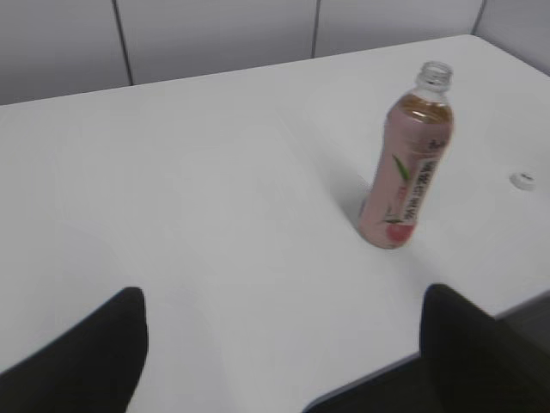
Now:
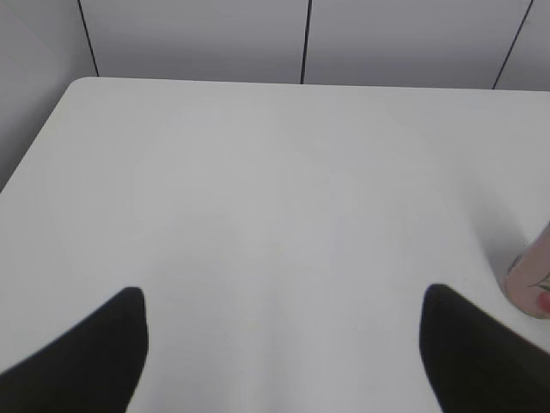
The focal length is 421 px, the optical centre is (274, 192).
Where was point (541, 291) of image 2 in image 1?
[387, 225]
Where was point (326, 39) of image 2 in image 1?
[144, 37]
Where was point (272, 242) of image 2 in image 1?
[140, 257]
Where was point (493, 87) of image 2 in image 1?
[312, 55]
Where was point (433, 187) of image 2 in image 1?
[282, 159]
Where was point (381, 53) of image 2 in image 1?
[204, 42]
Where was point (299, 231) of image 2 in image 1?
[166, 237]
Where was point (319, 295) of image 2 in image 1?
[202, 294]
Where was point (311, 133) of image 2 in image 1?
[154, 136]
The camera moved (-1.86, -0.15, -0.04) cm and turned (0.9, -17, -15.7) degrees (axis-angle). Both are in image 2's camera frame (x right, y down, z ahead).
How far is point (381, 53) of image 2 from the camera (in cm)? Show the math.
In image 1: (204, 42)
Lens distortion: small
Corrected for the turn = (204, 42) rotated by (-0.9, 17, 15.7) degrees = (371, 52)
Parallax in x = 371 − 381 = -10 px
Pixels from centre = 371 − 274 = 97 px
Depth = (focal length × move right − pixels from centre × move ahead) ÷ parallax = (421 × (-1.86) − 97 × (-0.04)) ÷ (-10) = (-783.06 − (-3.88)) ÷ (-10) = -779.18 ÷ (-10) = 77.9 cm
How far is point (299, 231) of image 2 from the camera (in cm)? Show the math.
In image 1: (166, 237)
Lens distortion: small
Corrected for the turn = (166, 237) rotated by (-0.9, 17, 15.7) degrees = (283, 229)
Parallax in x = 283 − 299 = -16 px
Pixels from centre = 283 − 274 = 9 px
Depth = (focal length × move right − pixels from centre × move ahead) ÷ parallax = (421 × (-1.86) − 9 × (-0.04)) ÷ (-16) = (-783.06 − (-0.36)) ÷ (-16) = -782.7 ÷ (-16) = 48.9 cm
